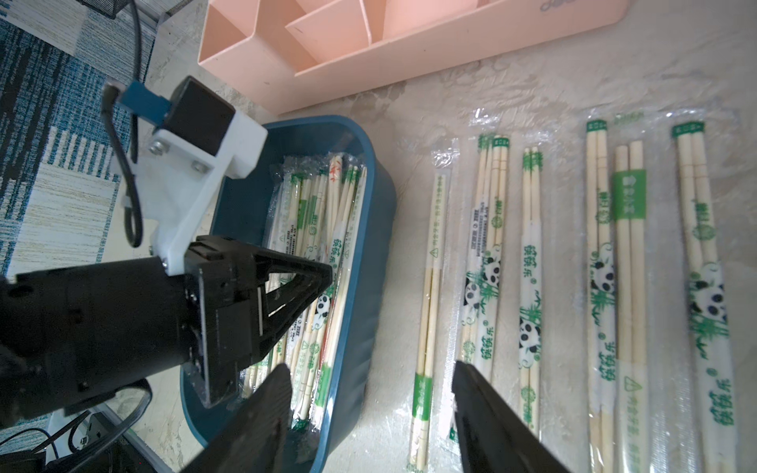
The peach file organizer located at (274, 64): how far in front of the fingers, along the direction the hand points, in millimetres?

218

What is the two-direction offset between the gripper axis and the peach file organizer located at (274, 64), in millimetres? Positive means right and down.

[-92, -109]

